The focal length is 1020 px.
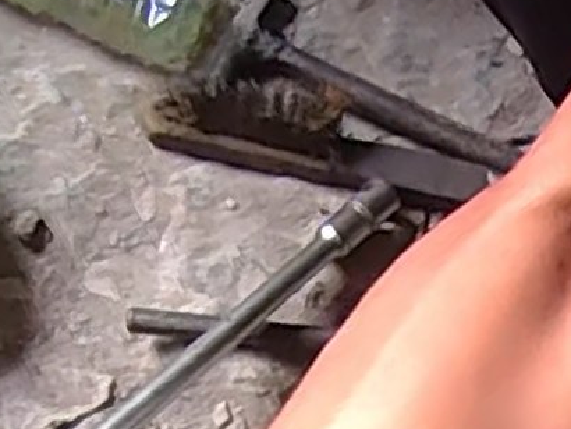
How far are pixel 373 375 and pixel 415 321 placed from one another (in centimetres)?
1.5

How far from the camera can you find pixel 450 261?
22.8 cm

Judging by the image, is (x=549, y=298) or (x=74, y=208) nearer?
(x=549, y=298)

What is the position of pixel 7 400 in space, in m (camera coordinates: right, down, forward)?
(-0.149, 0.100, 0.540)

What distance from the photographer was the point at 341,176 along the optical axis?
0.597 metres

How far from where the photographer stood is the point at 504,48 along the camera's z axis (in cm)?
64.5

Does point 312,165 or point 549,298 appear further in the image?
point 312,165

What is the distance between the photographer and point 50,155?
602mm

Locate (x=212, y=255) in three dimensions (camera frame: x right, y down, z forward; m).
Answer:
(-0.041, 0.023, 0.570)

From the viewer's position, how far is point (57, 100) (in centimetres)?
61.6

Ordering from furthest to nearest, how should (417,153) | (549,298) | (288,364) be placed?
(417,153) > (288,364) > (549,298)

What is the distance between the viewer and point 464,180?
23.75 inches

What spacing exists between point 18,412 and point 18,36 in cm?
23.8

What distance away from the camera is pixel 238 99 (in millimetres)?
581

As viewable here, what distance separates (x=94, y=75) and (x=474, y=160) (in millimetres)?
235

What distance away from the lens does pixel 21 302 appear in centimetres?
56.6

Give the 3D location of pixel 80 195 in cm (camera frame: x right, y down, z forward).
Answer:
(-12.0, -1.1, 59.1)

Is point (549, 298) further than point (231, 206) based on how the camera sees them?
No

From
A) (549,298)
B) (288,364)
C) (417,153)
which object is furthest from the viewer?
(417,153)

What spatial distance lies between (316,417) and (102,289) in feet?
1.210

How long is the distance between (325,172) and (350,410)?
1.274ft

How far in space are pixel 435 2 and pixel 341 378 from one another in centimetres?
46.3

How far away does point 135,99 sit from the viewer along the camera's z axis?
0.617 m
